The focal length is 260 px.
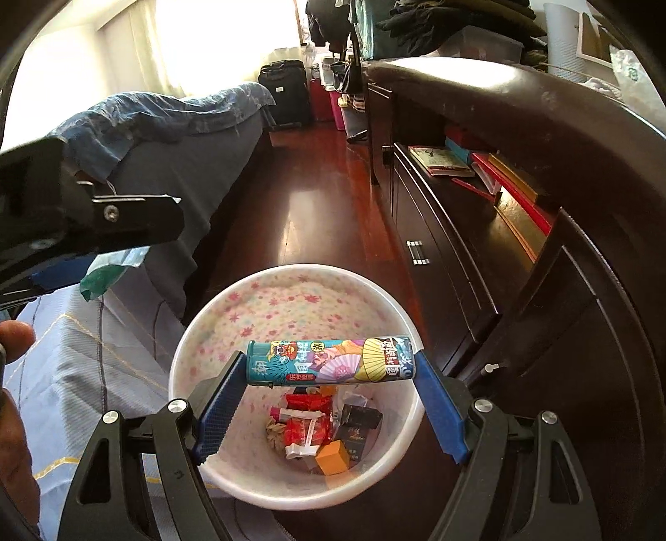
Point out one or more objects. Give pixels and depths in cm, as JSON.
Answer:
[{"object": "colourful printed tube-shaped package", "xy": [329, 362], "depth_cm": 11.0}, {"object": "white flower-patterned waste bin", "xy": [208, 333], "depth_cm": 23.7}]

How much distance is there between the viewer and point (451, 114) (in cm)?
26.7

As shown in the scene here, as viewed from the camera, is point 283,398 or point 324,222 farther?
point 324,222

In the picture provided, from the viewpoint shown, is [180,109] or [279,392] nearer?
[279,392]

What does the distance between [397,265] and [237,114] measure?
1.064m

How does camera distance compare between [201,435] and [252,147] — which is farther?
[252,147]

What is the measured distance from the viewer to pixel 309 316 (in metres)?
0.309

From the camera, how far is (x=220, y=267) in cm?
92.6

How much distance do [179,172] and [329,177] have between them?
0.864 m

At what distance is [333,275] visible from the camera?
0.247 m

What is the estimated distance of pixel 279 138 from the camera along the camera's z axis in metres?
1.983

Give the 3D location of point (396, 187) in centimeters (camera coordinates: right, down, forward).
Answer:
(20.2, -29.5, 70.6)

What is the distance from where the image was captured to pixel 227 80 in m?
1.907

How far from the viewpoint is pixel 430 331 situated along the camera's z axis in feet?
1.814

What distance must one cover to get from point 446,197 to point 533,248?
0.638 feet

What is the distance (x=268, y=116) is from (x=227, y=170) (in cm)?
93.8

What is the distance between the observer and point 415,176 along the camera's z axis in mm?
519

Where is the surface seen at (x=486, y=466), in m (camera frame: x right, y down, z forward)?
(0.041, 0.047, 0.044)
